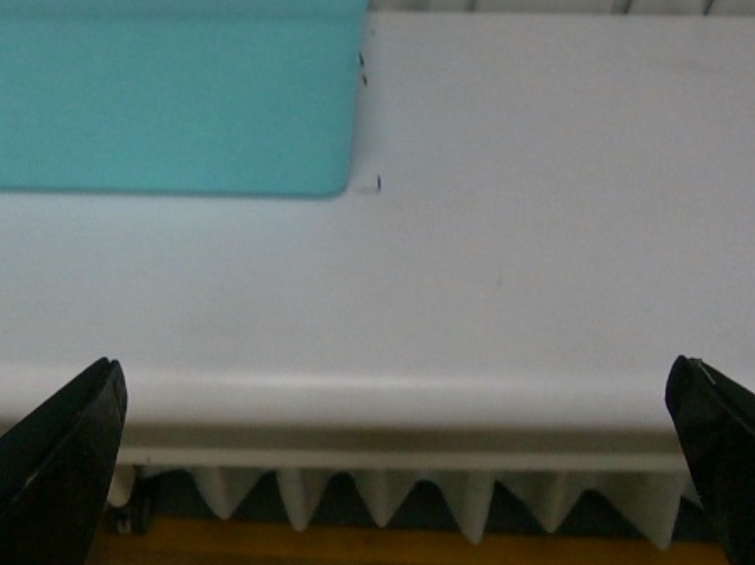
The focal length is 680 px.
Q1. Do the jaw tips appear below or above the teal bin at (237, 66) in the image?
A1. Below

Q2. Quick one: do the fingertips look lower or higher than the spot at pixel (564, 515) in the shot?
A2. Higher

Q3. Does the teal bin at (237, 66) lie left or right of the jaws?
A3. Left

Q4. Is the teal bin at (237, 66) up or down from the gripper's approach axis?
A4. Down

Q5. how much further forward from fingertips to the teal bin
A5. Roughly 9.5in

